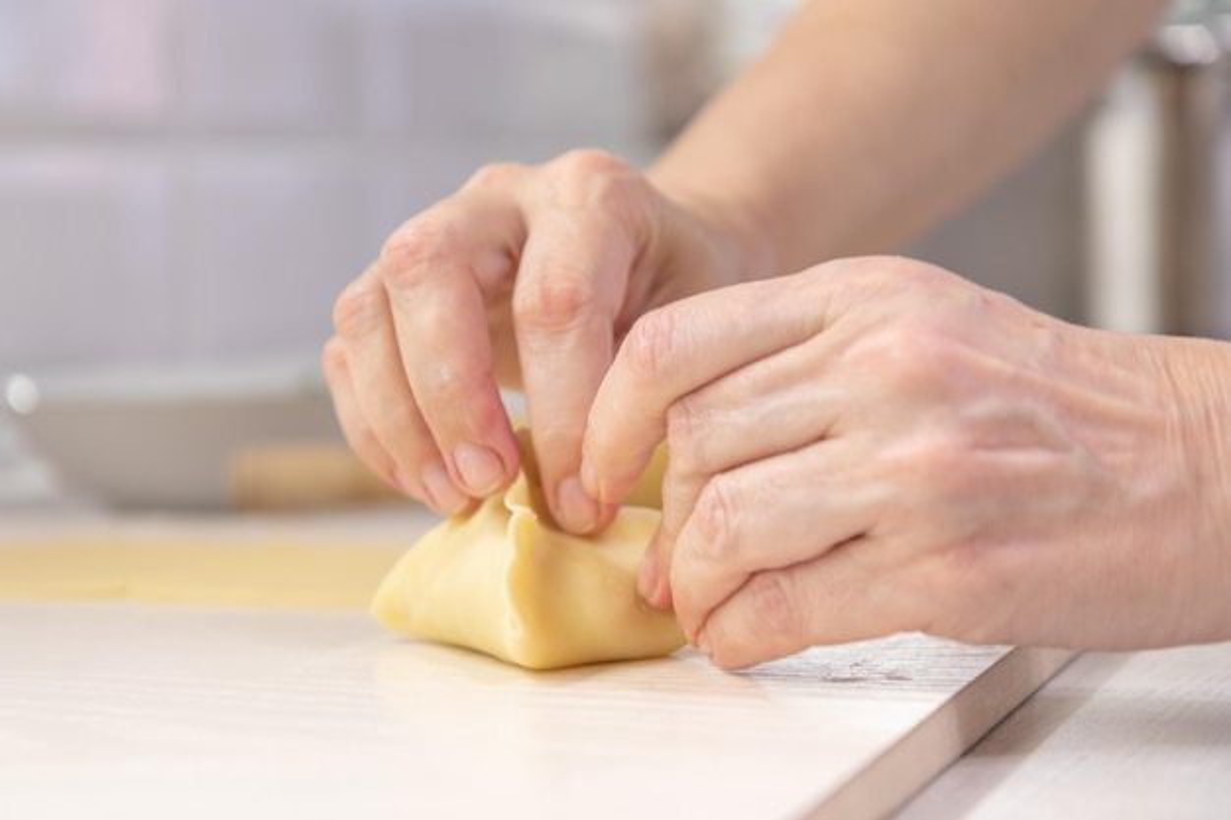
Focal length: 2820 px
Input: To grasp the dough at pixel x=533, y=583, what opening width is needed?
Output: Probably around 0.068 metres.
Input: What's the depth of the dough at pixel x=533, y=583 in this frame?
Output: About 0.647 metres.
